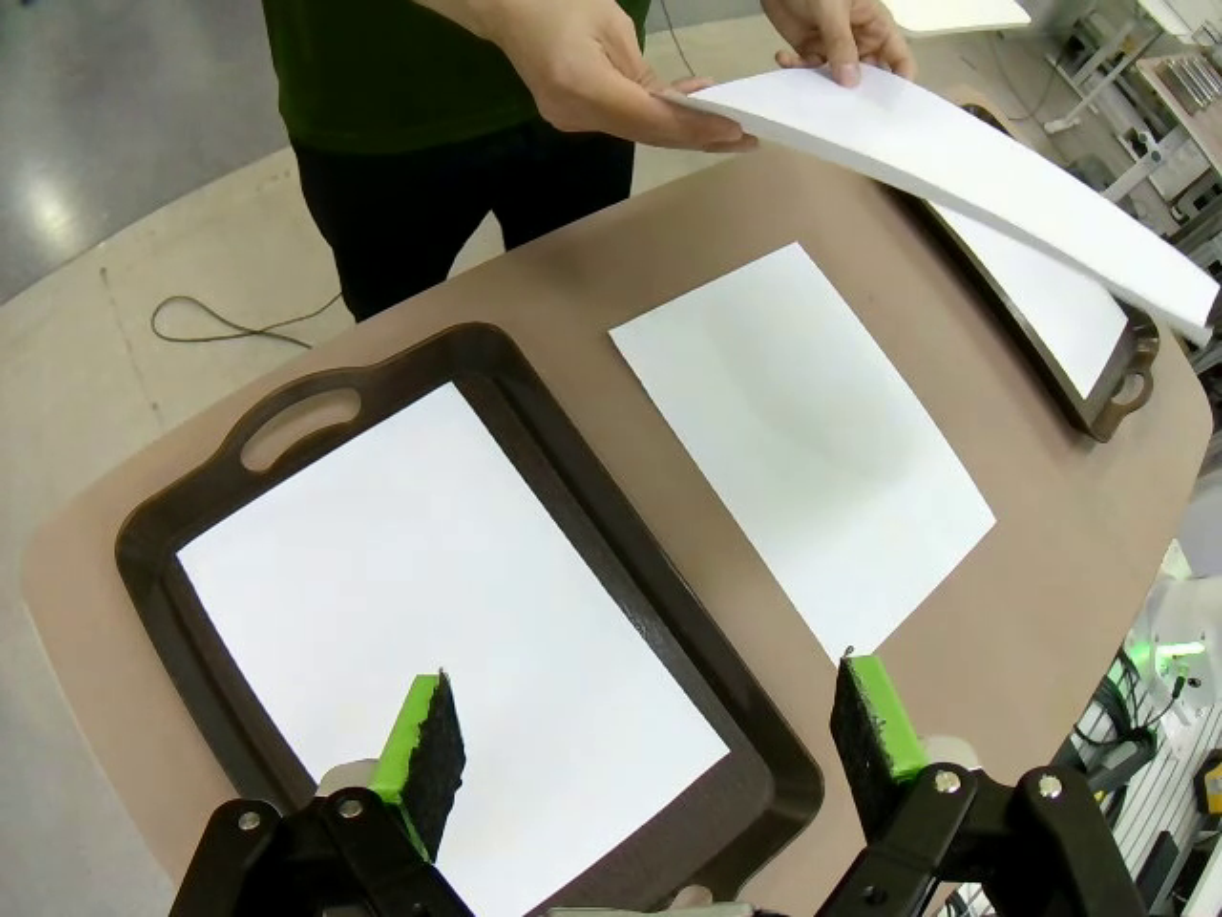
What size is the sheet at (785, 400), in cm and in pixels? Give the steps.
True size ≈ 29.4 cm
Edges: (706, 285), (922, 598)
Apparent size = √((922 − 706)² + (598 − 285)²) = 380 px
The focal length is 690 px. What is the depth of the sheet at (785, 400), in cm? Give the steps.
Depth = focal length × true size ÷ apparent size = 690 × 29.4 ÷ 380 = 53.4 cm
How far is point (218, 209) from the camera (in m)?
1.37
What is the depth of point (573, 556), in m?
0.42
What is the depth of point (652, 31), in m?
1.93
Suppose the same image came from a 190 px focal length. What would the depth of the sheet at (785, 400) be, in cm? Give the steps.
Depth = focal length × true size ÷ apparent size = 190 × 29.4 ÷ 380 = 14.7 cm
